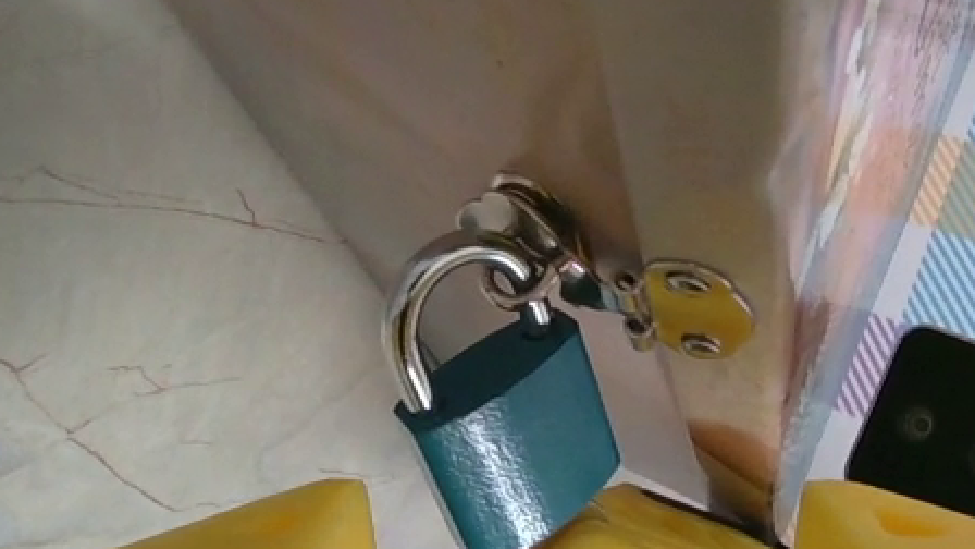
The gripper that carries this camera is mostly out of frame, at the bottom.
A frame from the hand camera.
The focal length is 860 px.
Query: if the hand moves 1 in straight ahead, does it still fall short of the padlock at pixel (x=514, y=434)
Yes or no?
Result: no
